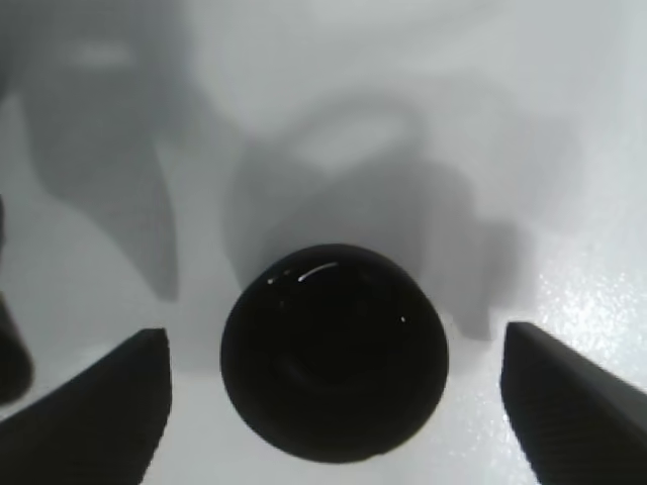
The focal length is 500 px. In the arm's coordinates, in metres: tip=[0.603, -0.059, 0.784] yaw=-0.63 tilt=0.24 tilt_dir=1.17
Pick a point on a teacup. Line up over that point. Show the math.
Teacup: pixel (334, 349)
Going straight down, the gripper lands at: (328, 311)
Gap right in the picture ≈ 0.002 m
Gap up in the picture ≈ -0.012 m
Picture right, in the arm's axes = (cos(yaw), sin(yaw)) = (cos(-0.63), sin(-0.63)) = (0.808, -0.589)
Picture up, in the arm's axes = (-sin(yaw), cos(yaw)) = (0.589, 0.808)
Move = gap right × picture right + gap up × picture up = 0.002 × (0.808, -0.589) + (-0.012) × (0.589, 0.808) = (-0.005, -0.011) m
Target = tip + move = (0.603, -0.059) + (-0.005, -0.011) = (0.598, -0.070) m
Length of the move = √((-0.005)² + (-0.011)²) = 0.012 m
Lined up to begin with (within 0.02 m)? 0.012 < 0.02, so yes
